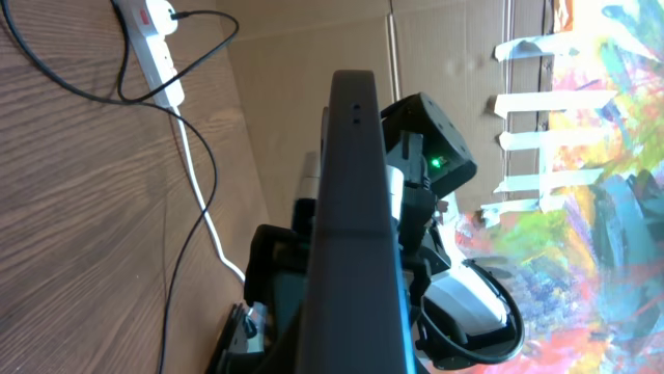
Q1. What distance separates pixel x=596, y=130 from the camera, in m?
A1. 0.991 m

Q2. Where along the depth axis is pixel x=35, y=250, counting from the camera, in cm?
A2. 29.7 cm

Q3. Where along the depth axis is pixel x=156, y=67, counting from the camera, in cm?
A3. 49.3 cm

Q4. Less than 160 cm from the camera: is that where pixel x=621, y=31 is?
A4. yes

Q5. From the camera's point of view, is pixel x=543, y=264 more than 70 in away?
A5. no

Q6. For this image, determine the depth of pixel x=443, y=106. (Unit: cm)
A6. 96.2 cm

